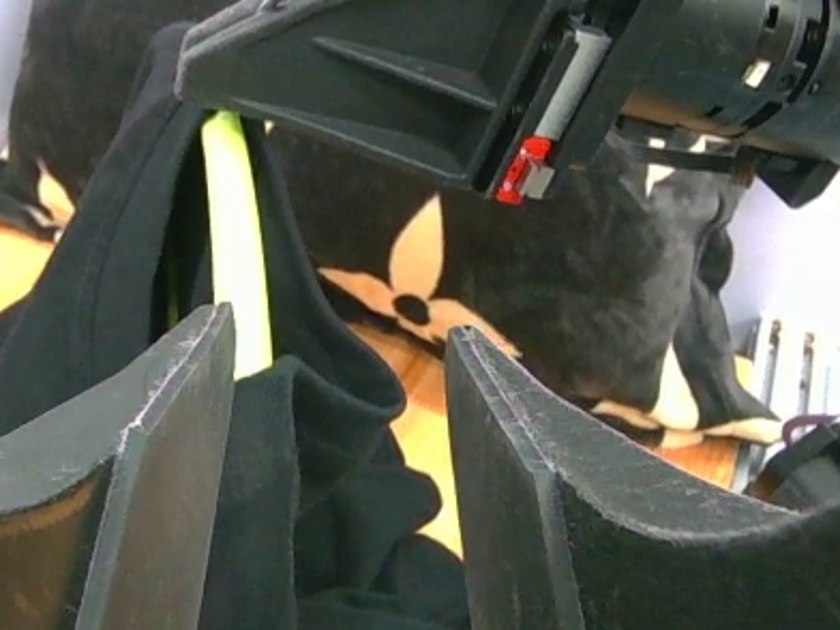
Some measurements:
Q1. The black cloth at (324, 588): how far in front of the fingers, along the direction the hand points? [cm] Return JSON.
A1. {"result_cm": 2.6}

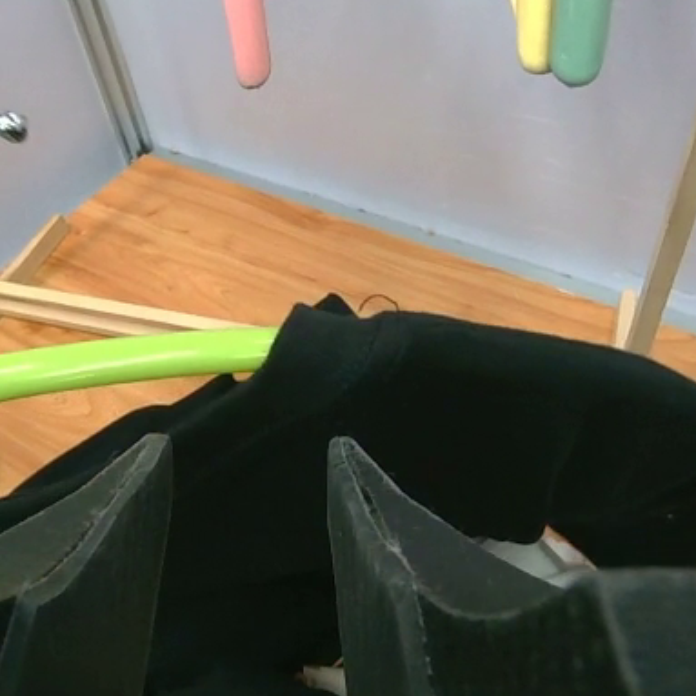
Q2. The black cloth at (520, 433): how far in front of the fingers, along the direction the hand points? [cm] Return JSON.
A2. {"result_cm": 2.2}

